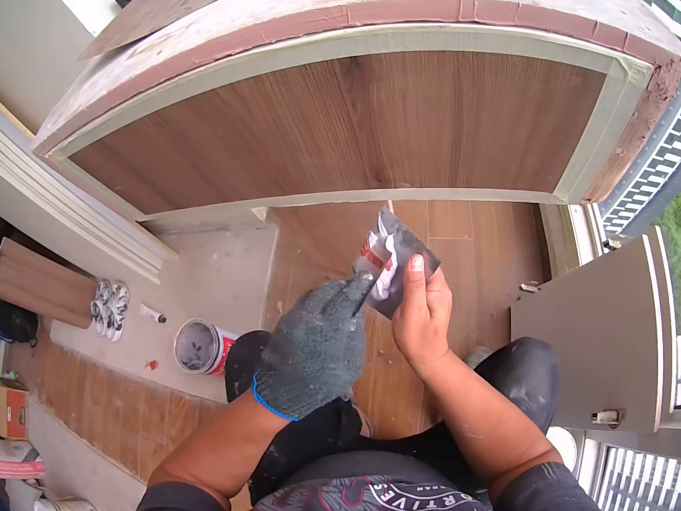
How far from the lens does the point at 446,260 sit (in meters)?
0.937

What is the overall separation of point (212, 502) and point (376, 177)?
1.349 feet

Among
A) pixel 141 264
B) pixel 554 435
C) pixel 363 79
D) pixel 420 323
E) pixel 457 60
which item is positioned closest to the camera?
pixel 457 60

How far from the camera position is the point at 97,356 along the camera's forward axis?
3.616ft

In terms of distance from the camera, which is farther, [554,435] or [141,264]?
[141,264]

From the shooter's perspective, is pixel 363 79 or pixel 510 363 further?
pixel 510 363

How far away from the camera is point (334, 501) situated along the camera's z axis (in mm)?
238

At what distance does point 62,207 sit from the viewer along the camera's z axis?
28.29 inches

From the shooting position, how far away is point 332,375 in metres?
0.273

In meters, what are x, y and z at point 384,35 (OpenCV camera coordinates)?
(0.032, -0.157, 0.184)

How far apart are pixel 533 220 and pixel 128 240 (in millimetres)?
1438

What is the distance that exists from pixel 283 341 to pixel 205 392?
2.893 ft

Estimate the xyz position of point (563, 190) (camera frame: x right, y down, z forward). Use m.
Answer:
(0.262, -0.081, 0.301)

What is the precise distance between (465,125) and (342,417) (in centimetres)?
44.7

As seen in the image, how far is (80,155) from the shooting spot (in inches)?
12.03

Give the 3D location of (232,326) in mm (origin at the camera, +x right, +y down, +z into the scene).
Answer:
(-386, 253, 1069)

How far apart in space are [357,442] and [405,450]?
7.6cm

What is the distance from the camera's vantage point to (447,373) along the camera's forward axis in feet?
1.053

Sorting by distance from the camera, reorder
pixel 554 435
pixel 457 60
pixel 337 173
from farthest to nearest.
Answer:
pixel 554 435 → pixel 337 173 → pixel 457 60

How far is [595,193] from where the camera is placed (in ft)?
0.967

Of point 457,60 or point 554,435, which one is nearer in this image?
point 457,60

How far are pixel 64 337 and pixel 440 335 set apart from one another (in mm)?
1898

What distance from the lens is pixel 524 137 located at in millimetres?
252
